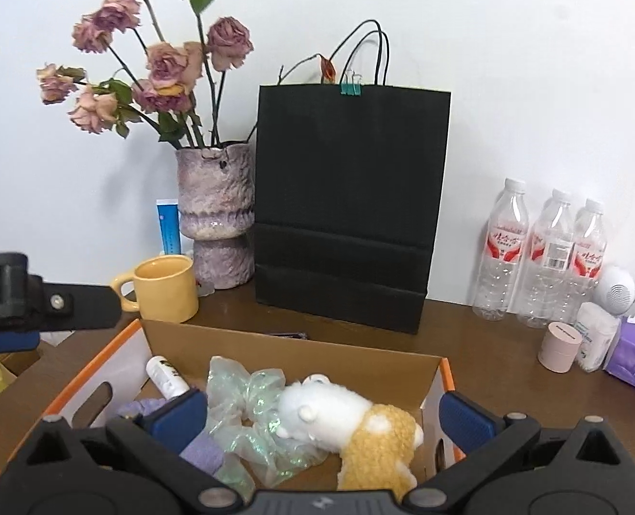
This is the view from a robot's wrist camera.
The offset in depth of the yellow mug at pixel (x=165, y=289) relative to the white-and-yellow plush toy at pixel (x=348, y=423) is 213 mm.
The cardboard box at pixel (x=295, y=346) has a depth from the camera of 339 mm.
Ranking the lilac cloth at pixel (x=201, y=454) and the small white tube at pixel (x=166, y=374) by depth, the farther comes out as the small white tube.
Of the brown table at pixel (x=516, y=394) and the point at (x=79, y=233), the one nearer the lens is the brown table at pixel (x=516, y=394).
